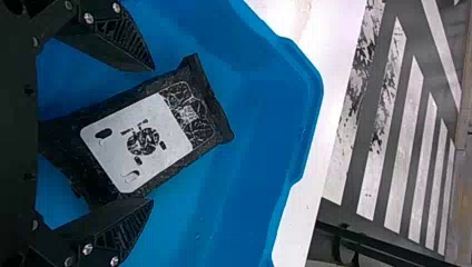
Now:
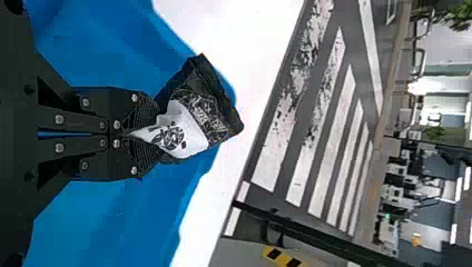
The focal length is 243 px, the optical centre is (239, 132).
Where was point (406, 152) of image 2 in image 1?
out of view
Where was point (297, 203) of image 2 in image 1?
[370, 216]
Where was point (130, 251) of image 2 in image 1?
out of view
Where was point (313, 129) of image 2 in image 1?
[379, 132]
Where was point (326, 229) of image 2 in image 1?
[408, 246]
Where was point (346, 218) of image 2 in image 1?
[433, 234]
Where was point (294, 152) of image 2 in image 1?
[360, 160]
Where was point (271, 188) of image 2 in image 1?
[339, 201]
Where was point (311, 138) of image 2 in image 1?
[377, 143]
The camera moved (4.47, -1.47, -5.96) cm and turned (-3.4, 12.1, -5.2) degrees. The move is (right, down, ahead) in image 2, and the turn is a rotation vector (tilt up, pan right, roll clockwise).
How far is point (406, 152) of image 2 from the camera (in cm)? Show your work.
Match in image 1: out of view, so can't triangulate
Estimated depth ≈ 790.2 cm
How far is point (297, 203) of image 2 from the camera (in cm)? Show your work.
Match in image 1: (370, 216)
Lens distortion: small
Without the rotation = (370, 216) rotated by (3.4, -12.1, 5.2) degrees = (302, 202)
Parallax in x = 302 − 297 = 5 px, too small to triangulate
Estimated depth ≈ 269.9 cm
